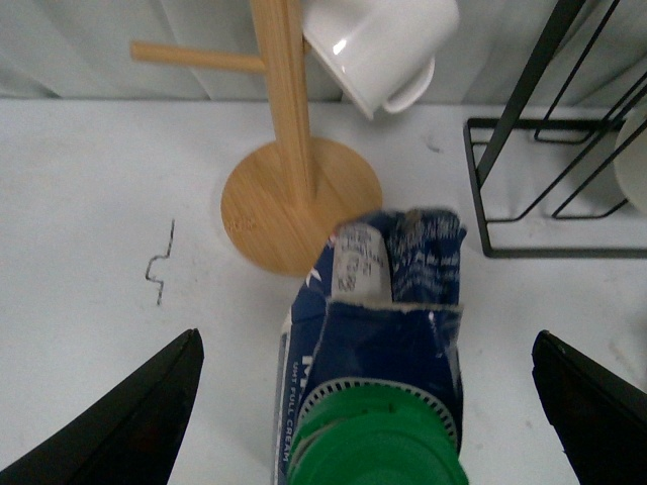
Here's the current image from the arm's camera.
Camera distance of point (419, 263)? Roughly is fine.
Approximately 3in.

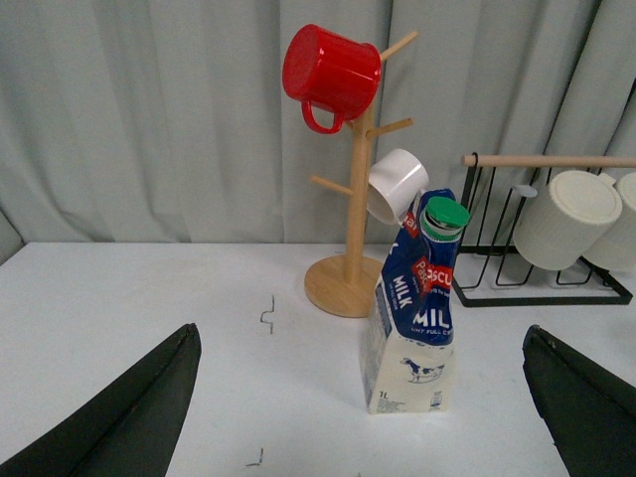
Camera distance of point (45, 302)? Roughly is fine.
Approximately 20in.

